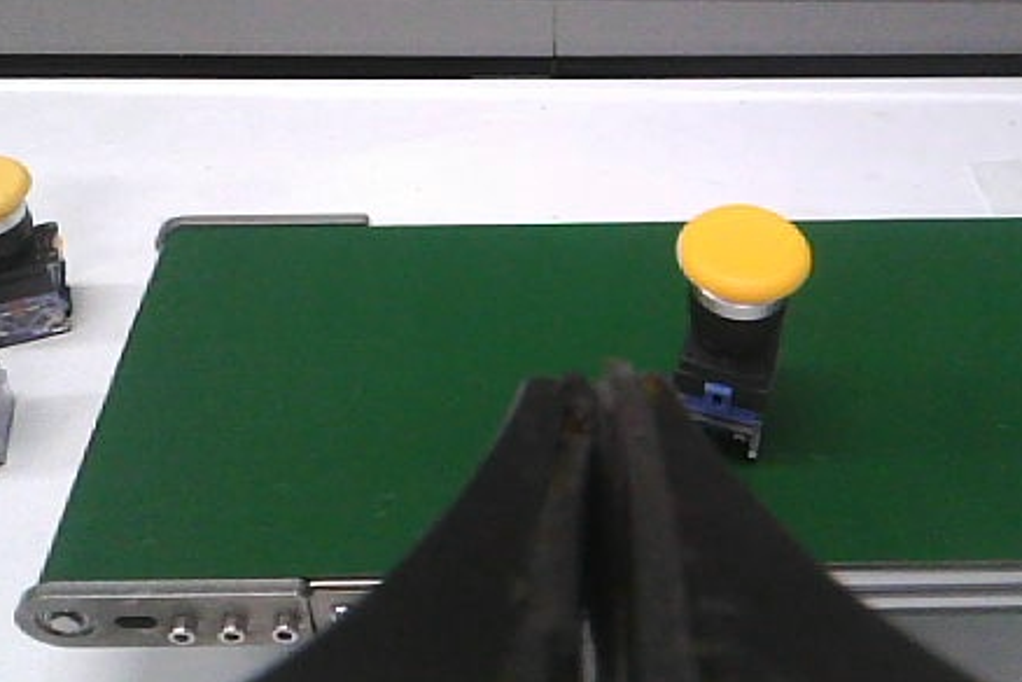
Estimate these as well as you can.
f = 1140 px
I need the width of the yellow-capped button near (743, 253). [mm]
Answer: I'd put it at 39 mm.
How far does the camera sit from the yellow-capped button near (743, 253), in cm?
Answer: About 33.3 cm from the camera.
